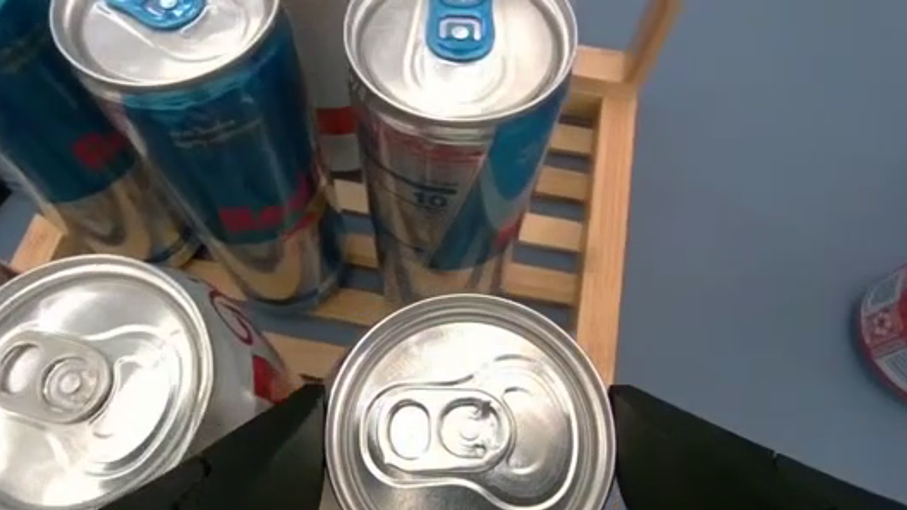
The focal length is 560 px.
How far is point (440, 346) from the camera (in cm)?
12.2
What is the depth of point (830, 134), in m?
0.30
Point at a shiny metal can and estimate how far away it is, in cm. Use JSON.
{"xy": [184, 66], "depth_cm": 12.6}
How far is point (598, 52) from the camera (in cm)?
27.0
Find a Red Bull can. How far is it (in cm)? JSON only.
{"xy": [459, 62], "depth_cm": 13.1}
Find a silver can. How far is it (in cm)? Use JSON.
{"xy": [109, 366], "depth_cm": 11.5}
